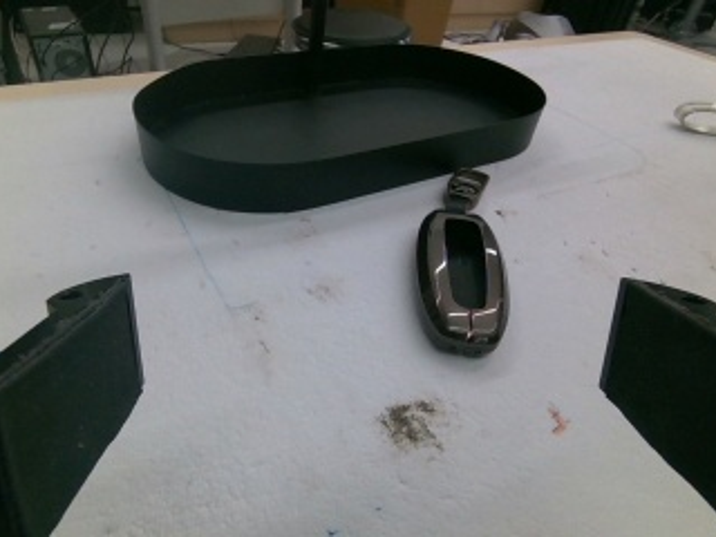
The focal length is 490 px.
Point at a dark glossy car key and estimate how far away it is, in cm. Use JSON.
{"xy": [462, 274], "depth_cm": 22.1}
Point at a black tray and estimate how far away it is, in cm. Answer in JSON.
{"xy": [278, 133], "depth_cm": 33.8}
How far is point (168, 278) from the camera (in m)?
0.223
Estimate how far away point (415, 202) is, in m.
0.287
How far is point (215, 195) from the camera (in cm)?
26.1
